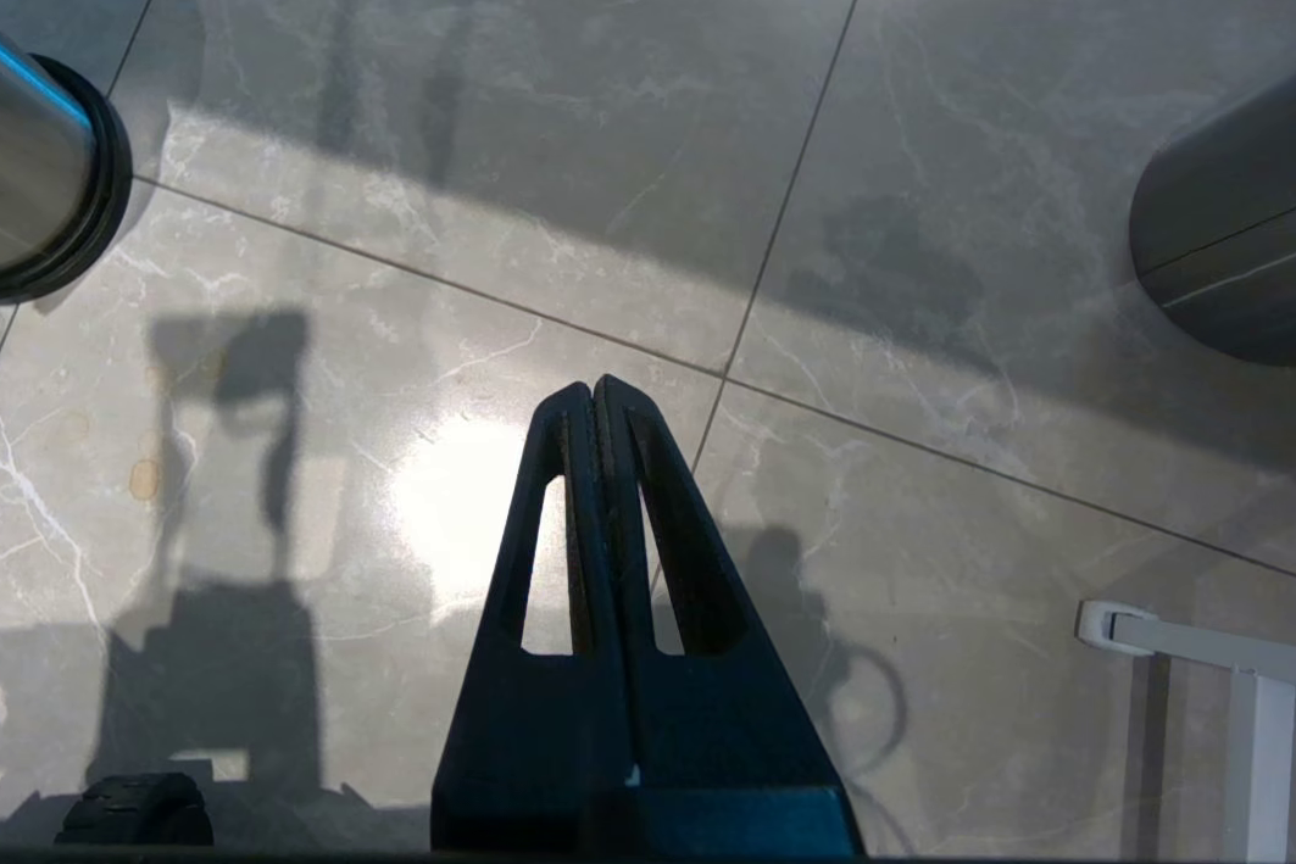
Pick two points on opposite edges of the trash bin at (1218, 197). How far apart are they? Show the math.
Actual size ≈ 17.6 cm
Endpoints: (1218, 112), (1218, 349)
Size in the image = 349 - 112 = 237 px
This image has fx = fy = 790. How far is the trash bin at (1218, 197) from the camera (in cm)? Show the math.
Distance from the camera = focal length × actual size / size in the image = 790 × 17.6 / 237 = 58.7 cm
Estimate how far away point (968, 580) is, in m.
0.60
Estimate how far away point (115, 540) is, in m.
0.65
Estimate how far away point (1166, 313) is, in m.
0.62
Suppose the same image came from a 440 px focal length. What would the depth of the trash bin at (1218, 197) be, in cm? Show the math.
Distance from the camera = focal length × actual size / size in the image = 440 × 17.6 / 237 = 32.7 cm
